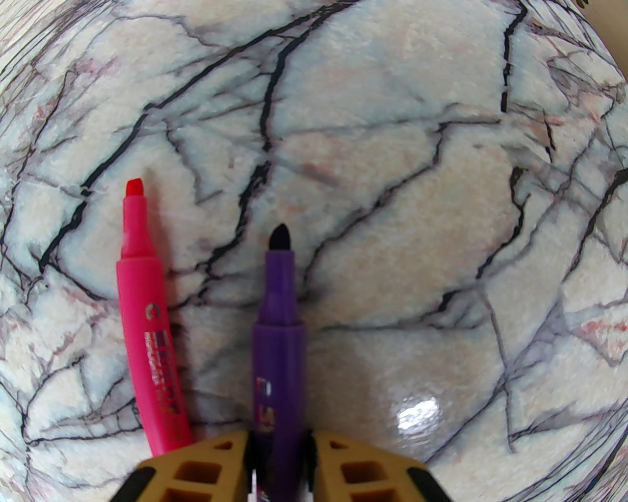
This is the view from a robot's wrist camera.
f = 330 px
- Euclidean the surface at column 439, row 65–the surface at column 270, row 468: 6 inches.
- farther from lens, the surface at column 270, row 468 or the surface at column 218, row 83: The surface at column 218, row 83.
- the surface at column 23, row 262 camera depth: 4 inches.
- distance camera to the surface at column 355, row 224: 4 inches.
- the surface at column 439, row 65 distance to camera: 4 inches.
